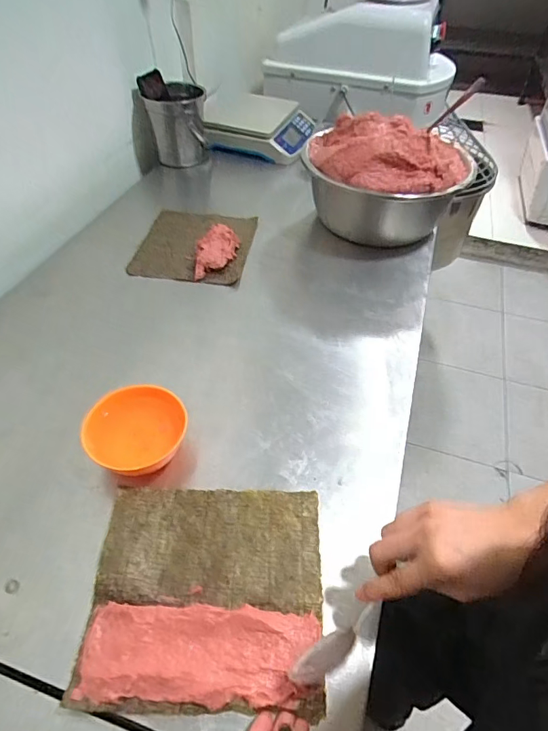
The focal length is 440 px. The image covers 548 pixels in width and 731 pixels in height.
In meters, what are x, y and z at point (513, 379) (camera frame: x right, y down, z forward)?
(0.889, 0.052, 1.642)

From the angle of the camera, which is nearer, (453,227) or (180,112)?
(180,112)

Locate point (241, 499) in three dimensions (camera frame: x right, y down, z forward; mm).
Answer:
(-34, 138, 455)

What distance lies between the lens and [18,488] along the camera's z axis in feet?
1.51

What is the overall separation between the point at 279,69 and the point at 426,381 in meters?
1.11

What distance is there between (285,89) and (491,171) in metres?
0.69

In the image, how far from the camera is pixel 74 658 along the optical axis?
35.7 centimetres

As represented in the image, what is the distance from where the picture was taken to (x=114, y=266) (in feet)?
2.33

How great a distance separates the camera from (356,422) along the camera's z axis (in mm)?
533

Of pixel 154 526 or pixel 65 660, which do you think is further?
pixel 154 526

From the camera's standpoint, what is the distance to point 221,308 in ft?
2.14

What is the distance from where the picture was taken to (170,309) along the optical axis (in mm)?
646

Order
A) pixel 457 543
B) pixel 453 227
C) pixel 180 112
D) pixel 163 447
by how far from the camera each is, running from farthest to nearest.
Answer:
pixel 453 227
pixel 180 112
pixel 163 447
pixel 457 543

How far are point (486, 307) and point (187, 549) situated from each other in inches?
73.14

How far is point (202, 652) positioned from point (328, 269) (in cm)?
55.7

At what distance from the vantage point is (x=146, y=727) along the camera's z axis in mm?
332

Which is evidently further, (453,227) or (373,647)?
(453,227)

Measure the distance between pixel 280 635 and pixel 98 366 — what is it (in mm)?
383

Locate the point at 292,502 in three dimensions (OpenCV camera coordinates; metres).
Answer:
(0.019, 0.140, 0.453)

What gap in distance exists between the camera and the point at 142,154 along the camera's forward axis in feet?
3.13

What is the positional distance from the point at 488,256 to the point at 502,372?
0.69m

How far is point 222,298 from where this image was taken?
0.67m

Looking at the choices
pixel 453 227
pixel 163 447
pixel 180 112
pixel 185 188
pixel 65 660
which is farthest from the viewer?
pixel 453 227
